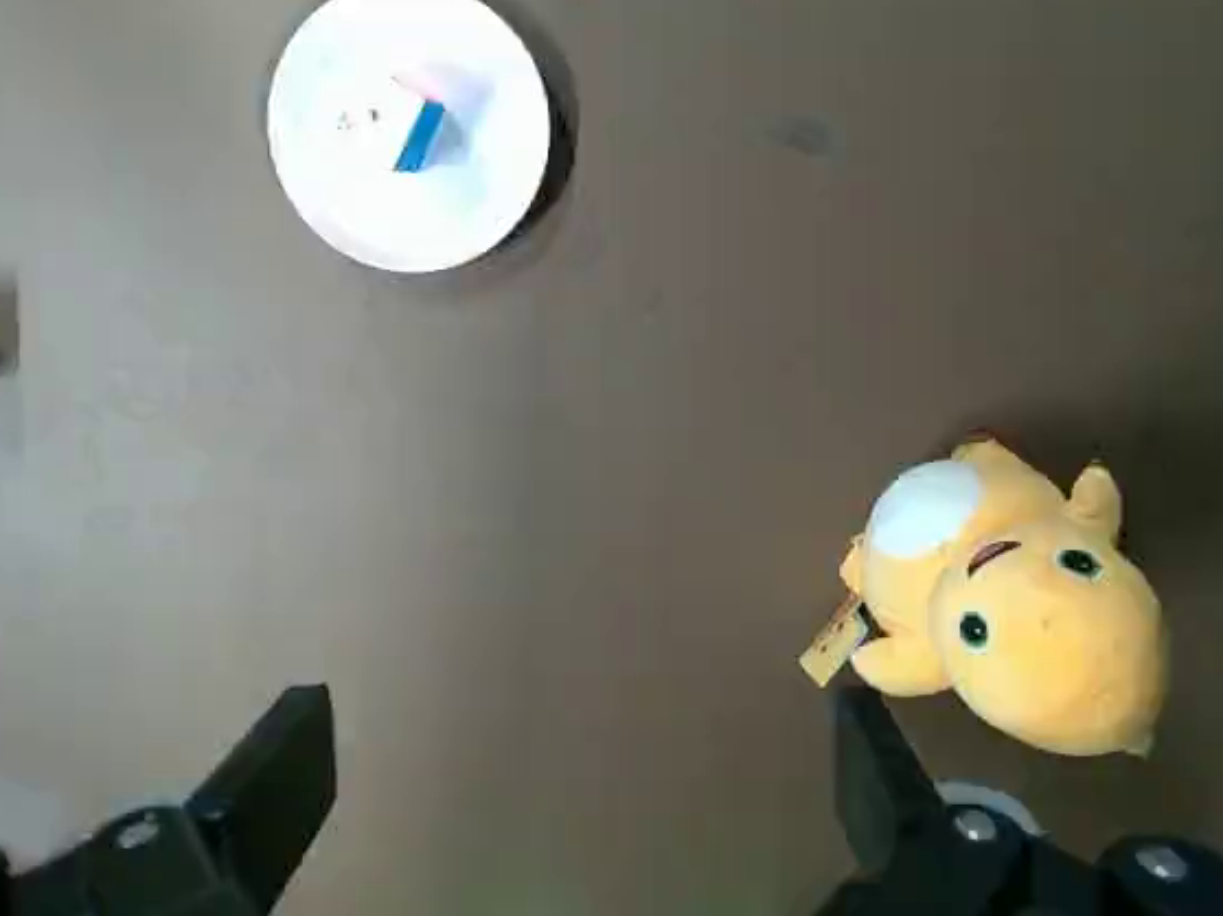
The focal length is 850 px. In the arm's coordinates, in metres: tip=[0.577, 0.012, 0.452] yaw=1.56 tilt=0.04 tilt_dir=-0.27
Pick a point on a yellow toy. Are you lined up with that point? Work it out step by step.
Yellow toy: pixel (998, 588)
Going straight down, the gripper lands at: (635, 375)
Error right in the image ≈ 0.183 m
Error up in the image ≈ -0.084 m
Image right, in the arm's axes = (cos(yaw), sin(yaw)) = (cos(1.56), sin(1.56)) = (0.011, 1.000)
Image up, in the arm's axes = (-sin(yaw), cos(yaw)) = (-1.000, 0.011)
Move = error right × image right + error up × image up = 0.183 × (0.011, 1.000) + (-0.084) × (-1.000, 0.011) = (0.086, 0.182) m
Goal = tip + move = (0.577, 0.012) + (0.086, 0.182) = (0.663, 0.194) m
Length of the move = √(0.086² + 0.182²) = 0.201 m
Lined up (within 0.02 m)? 0.201 ≥ 0.02, so no
